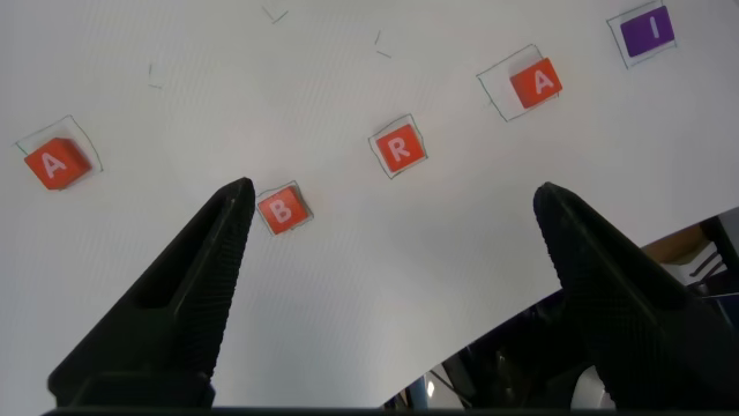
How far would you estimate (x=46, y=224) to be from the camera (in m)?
0.303

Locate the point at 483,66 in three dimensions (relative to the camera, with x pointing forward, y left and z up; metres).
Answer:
(0.311, -0.101, 0.117)

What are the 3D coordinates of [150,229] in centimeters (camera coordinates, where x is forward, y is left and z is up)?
(30.8, 17.6, -1.9)

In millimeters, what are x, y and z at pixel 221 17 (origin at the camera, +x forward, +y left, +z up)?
(293, 112, 149)

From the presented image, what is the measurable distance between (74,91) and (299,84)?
178 mm

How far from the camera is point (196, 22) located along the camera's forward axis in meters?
0.293

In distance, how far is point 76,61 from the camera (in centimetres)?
29.1

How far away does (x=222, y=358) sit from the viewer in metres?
0.323

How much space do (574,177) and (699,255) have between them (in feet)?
3.620

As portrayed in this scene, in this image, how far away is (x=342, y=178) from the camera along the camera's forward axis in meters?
0.314

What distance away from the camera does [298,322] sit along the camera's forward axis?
0.324m

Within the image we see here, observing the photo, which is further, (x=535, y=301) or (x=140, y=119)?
(x=535, y=301)

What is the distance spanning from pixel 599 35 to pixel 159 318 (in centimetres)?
38.2

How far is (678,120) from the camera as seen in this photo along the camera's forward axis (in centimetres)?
32.8

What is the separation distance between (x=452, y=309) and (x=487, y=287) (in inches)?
1.47

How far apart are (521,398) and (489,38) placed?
1.067 feet

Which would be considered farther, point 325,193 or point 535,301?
point 535,301

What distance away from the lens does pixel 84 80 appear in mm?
293

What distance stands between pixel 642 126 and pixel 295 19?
12.32 inches

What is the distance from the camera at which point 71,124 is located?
0.970 ft

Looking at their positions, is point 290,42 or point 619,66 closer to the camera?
point 290,42
